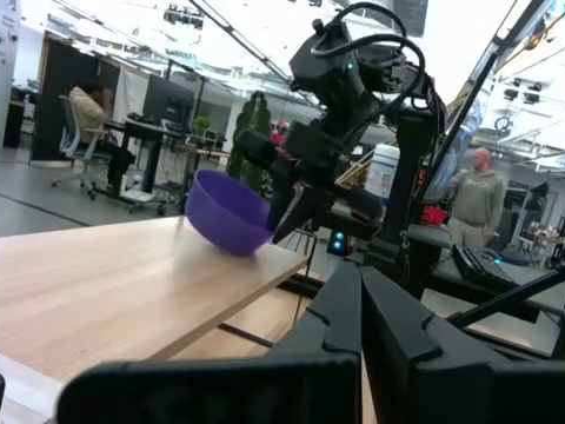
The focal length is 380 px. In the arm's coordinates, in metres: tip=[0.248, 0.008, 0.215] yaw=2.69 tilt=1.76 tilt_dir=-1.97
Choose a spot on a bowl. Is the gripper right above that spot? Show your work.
Bowl: pixel (237, 234)
Where the gripper would land: below the picture
Error right in the picture ≈ -0.099 m
Error up in the picture ≈ 0.322 m
Picture right, in the arm's axes = (cos(yaw), sin(yaw)) = (cos(2.69), sin(2.69)) = (-0.900, 0.436)
Picture up, in the arm's axes = (-sin(yaw), cos(yaw)) = (-0.436, -0.900)
Move = error right * picture right + error up * picture up = -0.099 * (-0.900, 0.436) + 0.322 * (-0.436, -0.900) = (-0.051, -0.333) m
Goal = tip + move = (0.248, 0.008) + (-0.051, -0.333) = (0.197, -0.325) m
Distance to move = sqrt((-0.051)^2 + (-0.333)^2) = 0.337 m
Lined up (within 0.02 m)? 0.337 >= 0.02, so no
